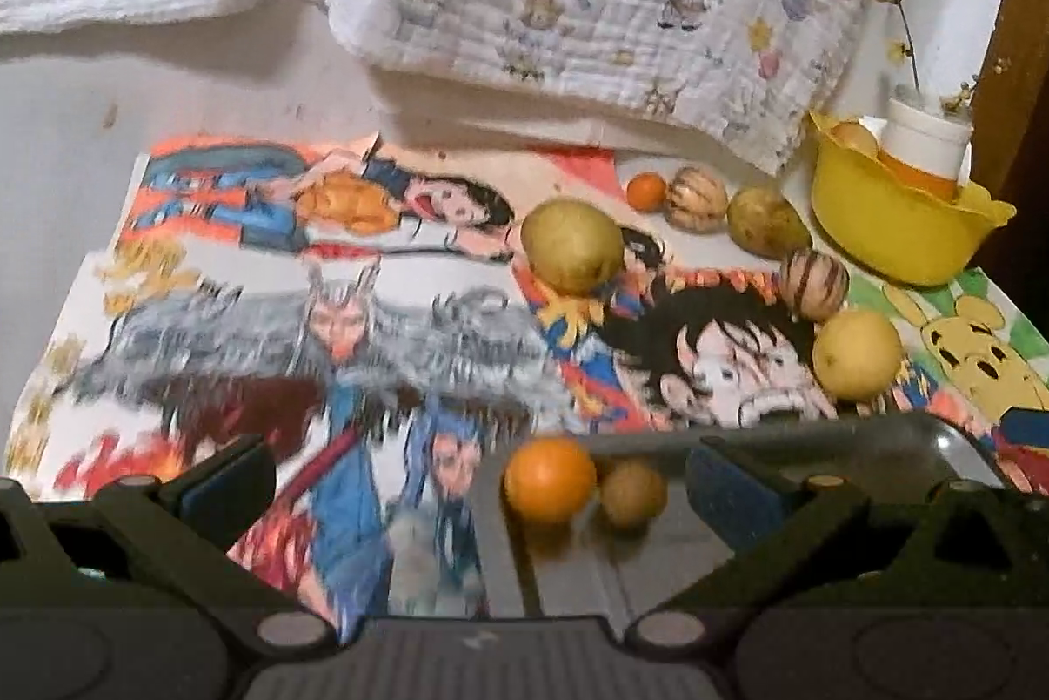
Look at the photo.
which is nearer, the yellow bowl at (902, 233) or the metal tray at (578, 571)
metal tray

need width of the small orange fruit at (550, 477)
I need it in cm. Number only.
3.6

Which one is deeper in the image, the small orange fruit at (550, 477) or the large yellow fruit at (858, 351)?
large yellow fruit

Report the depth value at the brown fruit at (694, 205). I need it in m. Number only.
0.477

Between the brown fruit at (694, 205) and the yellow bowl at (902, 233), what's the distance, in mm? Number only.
189

